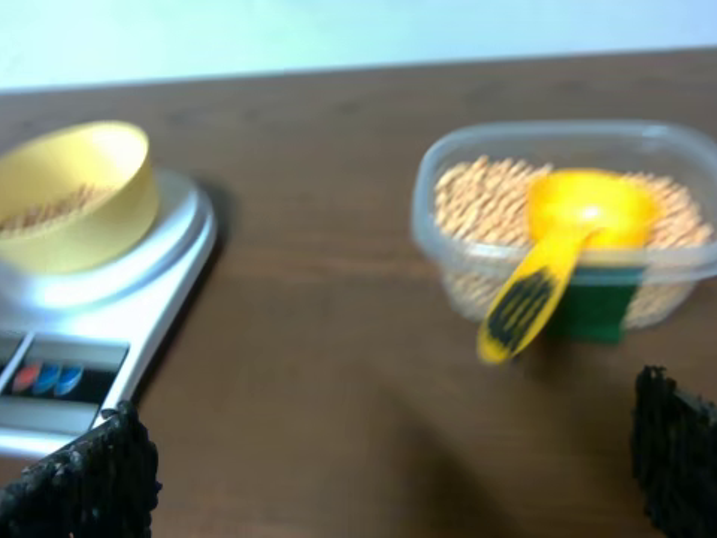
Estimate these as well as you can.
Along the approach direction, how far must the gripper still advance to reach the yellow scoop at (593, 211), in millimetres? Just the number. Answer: 169
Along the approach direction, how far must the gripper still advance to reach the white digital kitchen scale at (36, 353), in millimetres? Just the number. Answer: 161
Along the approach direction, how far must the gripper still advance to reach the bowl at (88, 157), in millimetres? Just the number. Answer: 276
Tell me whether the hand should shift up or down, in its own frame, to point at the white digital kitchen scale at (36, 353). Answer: down
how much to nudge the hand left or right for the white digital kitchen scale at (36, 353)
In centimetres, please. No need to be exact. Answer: left 20
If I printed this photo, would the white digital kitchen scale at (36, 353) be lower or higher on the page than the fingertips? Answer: higher
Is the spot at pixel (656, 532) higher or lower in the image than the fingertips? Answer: lower
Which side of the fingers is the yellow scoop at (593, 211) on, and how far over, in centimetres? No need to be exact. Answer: right 11
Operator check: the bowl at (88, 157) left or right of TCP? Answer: left
